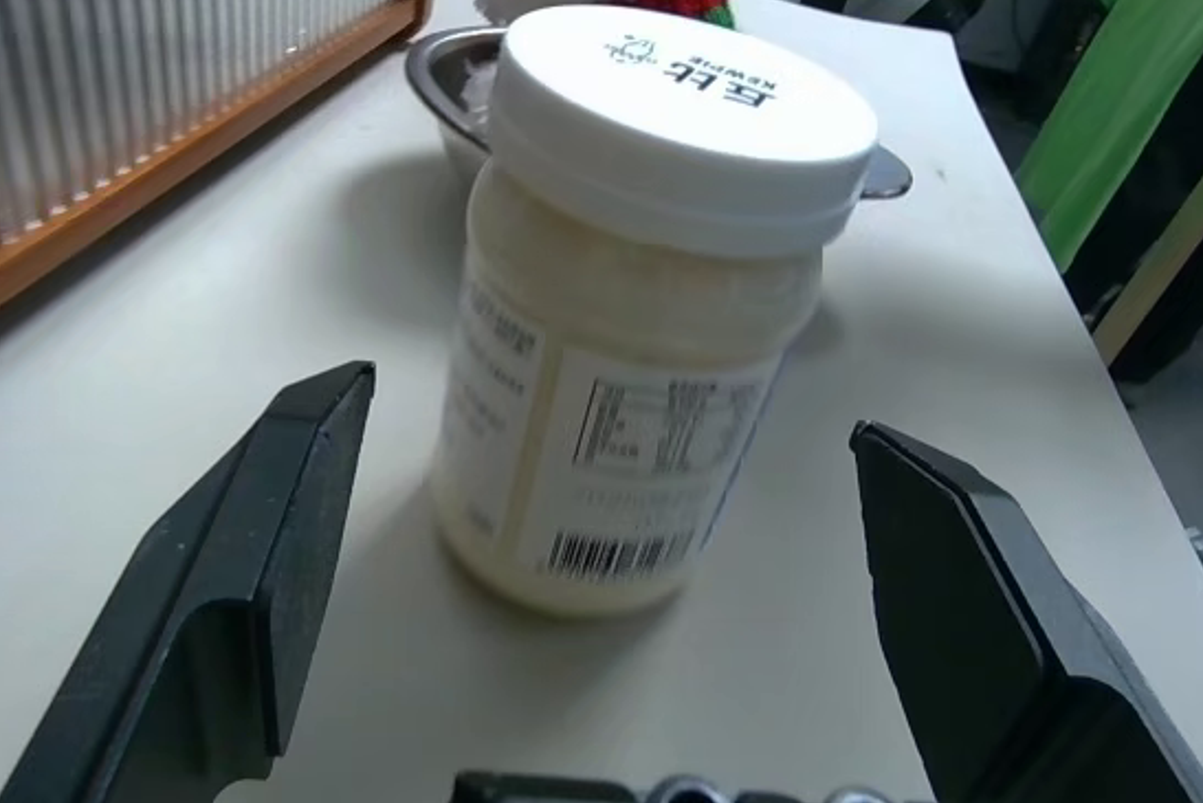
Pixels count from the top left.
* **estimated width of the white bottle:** 2.2 inches
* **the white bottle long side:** 4.5 inches
